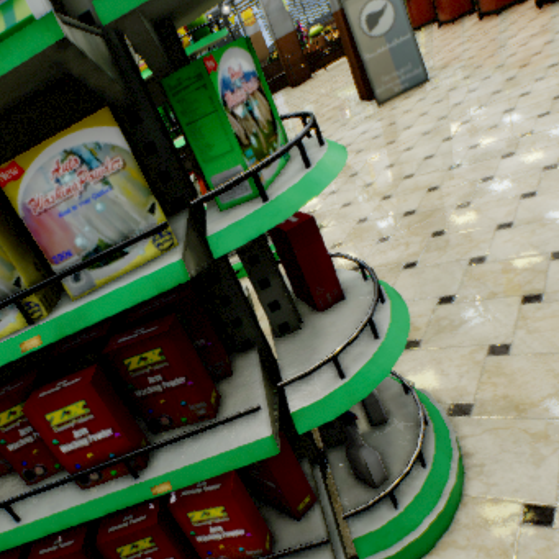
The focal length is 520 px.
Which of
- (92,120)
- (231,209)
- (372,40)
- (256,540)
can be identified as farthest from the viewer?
(372,40)

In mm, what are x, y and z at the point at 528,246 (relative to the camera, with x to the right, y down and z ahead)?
(1442, -161, 3520)

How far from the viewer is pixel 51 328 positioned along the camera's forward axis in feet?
4.30

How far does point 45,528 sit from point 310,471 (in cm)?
110

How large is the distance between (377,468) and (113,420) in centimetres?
101

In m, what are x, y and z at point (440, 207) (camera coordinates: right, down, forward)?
(1.23, -0.54, 4.61)

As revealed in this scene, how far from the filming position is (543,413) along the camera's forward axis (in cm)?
227

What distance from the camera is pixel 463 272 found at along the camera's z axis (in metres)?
3.53

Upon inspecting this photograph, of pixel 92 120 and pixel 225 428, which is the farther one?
pixel 225 428

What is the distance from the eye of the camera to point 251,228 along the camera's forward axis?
141 centimetres

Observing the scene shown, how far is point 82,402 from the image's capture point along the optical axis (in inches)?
58.3

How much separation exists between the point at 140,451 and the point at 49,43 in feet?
3.63

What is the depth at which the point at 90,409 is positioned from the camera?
4.90ft

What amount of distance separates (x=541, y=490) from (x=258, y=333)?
1128 millimetres

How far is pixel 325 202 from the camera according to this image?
602cm

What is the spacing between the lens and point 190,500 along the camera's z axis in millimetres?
1729

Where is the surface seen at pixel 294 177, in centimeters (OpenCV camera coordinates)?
(3, -28, 157)

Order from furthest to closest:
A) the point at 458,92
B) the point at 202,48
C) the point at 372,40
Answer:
the point at 372,40 > the point at 458,92 > the point at 202,48

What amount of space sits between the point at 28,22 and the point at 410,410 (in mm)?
1963

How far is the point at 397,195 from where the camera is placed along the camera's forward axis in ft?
17.3

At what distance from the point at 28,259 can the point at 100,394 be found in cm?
45

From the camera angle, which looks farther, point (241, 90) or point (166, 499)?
point (166, 499)

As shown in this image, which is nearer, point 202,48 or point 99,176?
point 99,176
